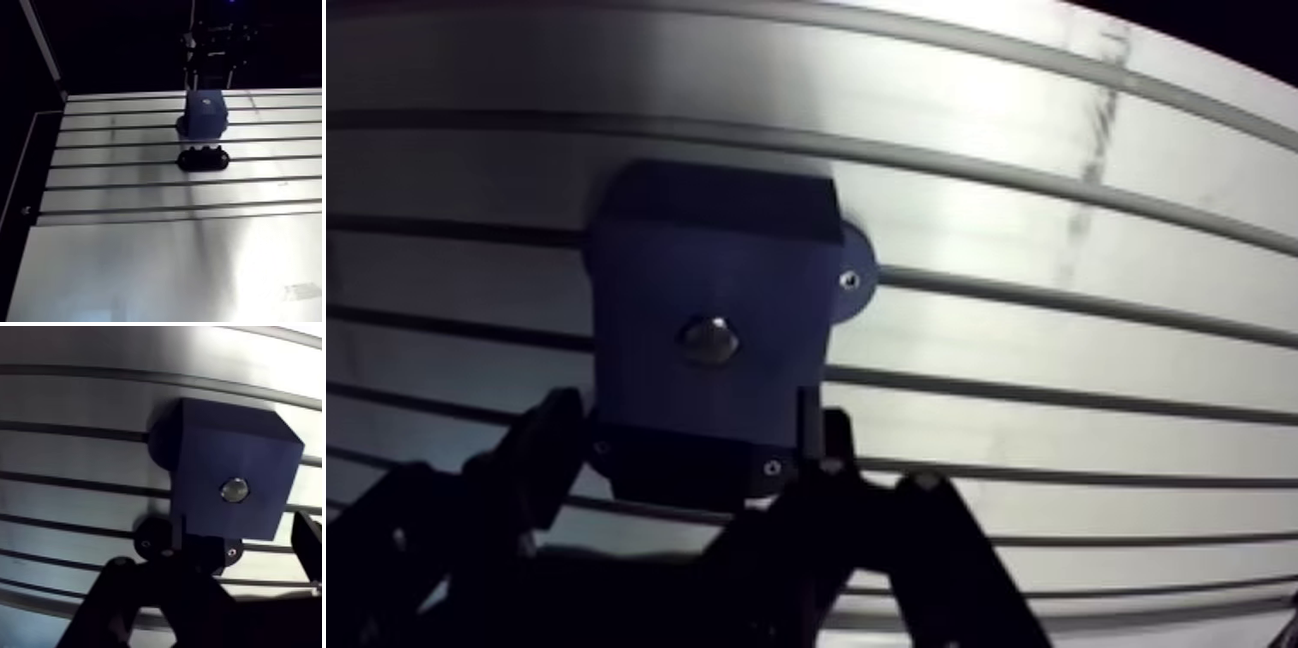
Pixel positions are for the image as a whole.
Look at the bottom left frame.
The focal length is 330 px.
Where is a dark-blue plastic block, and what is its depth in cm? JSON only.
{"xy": [250, 442], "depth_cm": 18.8}
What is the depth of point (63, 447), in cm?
26.3
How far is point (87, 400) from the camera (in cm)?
24.3
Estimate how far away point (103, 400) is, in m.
0.244
